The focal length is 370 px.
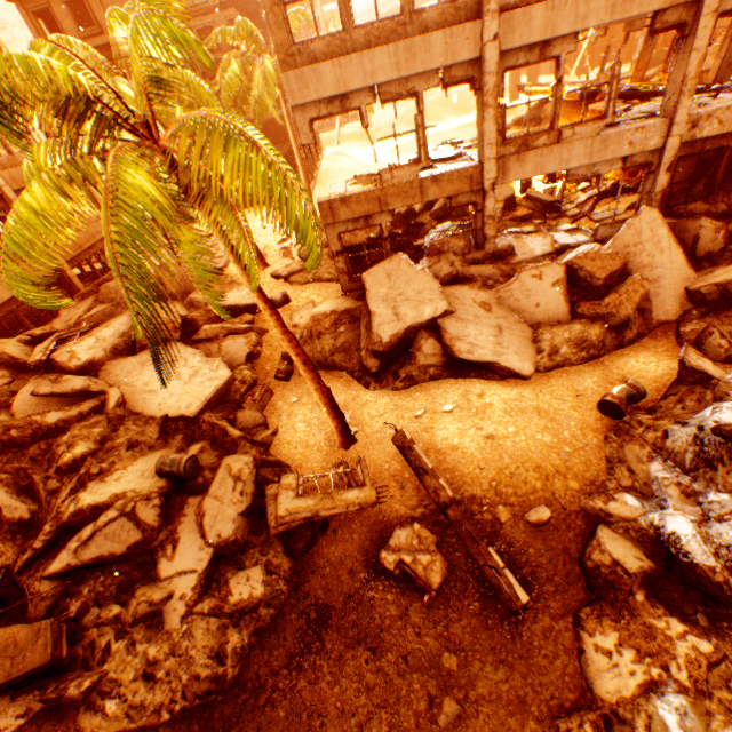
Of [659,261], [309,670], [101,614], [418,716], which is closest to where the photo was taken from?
[418,716]

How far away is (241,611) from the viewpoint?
6.71 metres

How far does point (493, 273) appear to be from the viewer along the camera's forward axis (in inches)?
452

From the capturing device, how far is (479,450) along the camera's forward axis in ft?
25.5

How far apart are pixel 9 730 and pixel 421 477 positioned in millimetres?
7571

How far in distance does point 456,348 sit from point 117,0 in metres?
33.5

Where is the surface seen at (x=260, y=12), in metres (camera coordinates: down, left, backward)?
(-26.31, 7.86, -27.20)

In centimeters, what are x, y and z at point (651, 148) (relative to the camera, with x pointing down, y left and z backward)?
(-608, -796, -1021)

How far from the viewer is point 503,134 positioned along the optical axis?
9.99 m

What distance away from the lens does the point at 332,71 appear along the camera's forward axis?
8875 mm

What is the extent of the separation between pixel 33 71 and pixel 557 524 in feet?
32.7

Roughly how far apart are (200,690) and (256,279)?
22.7 feet

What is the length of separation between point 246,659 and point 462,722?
3.68 metres

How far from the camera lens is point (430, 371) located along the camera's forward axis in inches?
387

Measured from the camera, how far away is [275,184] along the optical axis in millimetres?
4734

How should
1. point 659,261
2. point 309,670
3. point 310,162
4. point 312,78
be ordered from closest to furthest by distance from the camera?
point 309,670 → point 312,78 → point 659,261 → point 310,162

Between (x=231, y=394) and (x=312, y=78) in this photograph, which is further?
(x=231, y=394)

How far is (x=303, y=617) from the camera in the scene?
263 inches

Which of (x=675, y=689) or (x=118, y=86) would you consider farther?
(x=118, y=86)

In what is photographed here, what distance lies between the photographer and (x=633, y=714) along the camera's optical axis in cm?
461

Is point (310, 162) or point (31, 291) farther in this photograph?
point (310, 162)

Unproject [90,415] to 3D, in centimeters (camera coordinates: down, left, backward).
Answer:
(139, 767, -1020)

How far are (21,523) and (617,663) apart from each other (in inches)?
457
